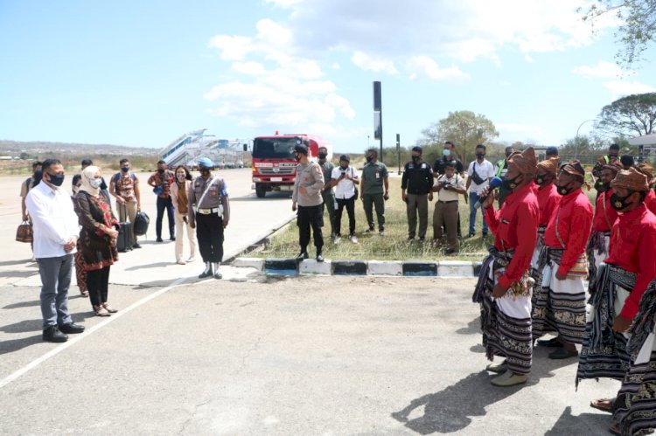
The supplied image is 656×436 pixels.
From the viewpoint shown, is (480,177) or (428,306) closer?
(428,306)

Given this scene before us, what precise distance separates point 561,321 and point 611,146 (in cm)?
758

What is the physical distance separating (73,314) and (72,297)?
85 centimetres

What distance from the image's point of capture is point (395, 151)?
234 ft

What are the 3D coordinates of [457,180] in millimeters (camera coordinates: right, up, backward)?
(2300, 670, -9367)

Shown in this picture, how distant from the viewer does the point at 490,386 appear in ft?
13.8

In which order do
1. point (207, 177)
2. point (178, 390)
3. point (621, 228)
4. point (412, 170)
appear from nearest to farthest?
1. point (621, 228)
2. point (178, 390)
3. point (207, 177)
4. point (412, 170)

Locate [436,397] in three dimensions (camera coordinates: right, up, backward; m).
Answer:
(0.82, -1.36, -4.00)

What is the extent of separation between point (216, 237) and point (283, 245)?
227 centimetres

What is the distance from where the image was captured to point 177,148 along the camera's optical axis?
43.3 metres

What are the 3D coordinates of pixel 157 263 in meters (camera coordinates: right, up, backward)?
(-2.94, -0.79, -9.09)

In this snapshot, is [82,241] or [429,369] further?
[82,241]

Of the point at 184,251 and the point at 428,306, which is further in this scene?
the point at 184,251

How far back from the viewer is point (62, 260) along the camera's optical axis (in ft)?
17.9

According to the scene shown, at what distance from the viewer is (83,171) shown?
6129 mm

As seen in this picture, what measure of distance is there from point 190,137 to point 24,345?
3977 centimetres

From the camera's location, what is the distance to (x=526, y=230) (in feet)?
12.8

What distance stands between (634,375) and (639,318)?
0.36 meters

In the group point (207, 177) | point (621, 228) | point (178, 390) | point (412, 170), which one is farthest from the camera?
point (412, 170)

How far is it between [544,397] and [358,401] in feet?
4.68

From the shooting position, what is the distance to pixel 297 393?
408cm

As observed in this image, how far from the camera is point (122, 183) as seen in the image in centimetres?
1057

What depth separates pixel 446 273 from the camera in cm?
793
